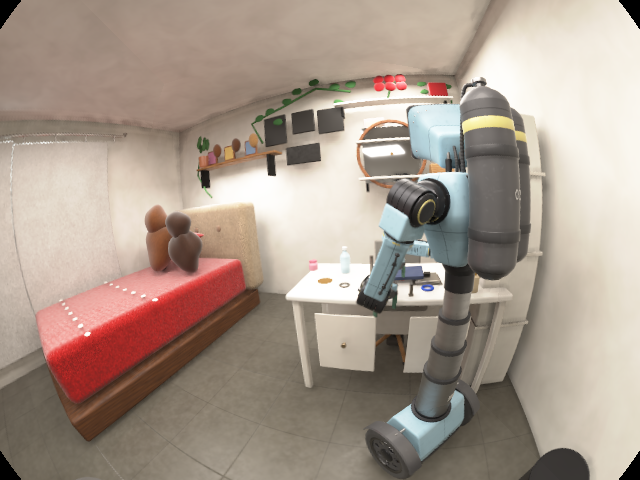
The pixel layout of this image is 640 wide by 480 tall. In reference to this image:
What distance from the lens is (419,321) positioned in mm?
1067

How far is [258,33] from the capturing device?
129.9cm

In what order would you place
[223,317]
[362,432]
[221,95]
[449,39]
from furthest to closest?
[221,95] → [223,317] → [449,39] → [362,432]

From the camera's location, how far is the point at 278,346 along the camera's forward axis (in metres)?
1.969

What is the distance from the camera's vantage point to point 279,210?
295.0 centimetres

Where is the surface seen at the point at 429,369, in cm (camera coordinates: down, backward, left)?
(49.9, -72.4, -42.2)

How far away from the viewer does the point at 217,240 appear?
2745 millimetres

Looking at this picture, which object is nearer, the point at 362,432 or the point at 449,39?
the point at 362,432

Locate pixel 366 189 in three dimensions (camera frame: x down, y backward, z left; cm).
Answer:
(-54.1, -240.0, -49.8)

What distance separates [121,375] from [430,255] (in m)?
2.261

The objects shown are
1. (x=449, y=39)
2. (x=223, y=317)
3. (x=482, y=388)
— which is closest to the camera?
(x=482, y=388)

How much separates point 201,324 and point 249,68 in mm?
2637

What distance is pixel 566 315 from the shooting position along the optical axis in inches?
25.04

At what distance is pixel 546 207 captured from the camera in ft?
2.838

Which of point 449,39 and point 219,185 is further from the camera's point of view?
point 219,185

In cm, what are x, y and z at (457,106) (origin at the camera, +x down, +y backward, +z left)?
(-46.5, -61.0, -47.9)

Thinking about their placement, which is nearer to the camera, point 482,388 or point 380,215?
point 482,388

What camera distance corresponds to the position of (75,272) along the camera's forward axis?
1.571 metres

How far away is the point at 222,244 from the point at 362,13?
2.849m

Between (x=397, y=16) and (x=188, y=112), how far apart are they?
286.2 cm

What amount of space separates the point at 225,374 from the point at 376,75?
3.431m

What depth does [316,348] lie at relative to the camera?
1914 mm

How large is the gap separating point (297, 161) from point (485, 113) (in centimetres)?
237.5
